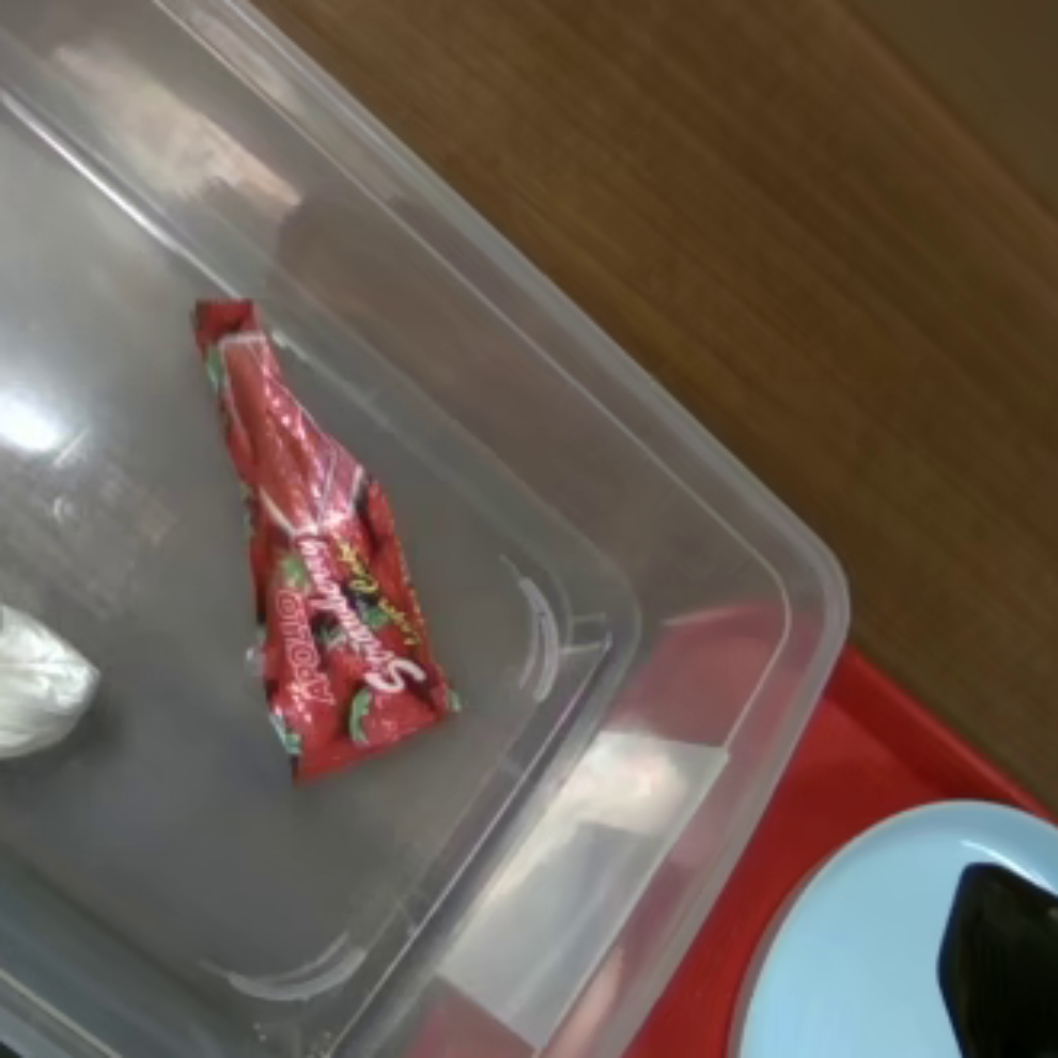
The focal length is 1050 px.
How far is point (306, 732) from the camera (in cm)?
28.8
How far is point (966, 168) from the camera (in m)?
0.43
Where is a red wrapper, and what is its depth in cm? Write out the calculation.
Position in the image: (351, 671)
Endpoints: (224, 302), (379, 751)
Apparent size = sqrt((379 - 224)^2 + (751 - 302)^2) = 475 px
Real size: about 13.4 cm
Distance = focal length * real size / apparent size = 1050 * 13.4 / 475 = 29.6 cm
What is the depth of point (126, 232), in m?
0.31
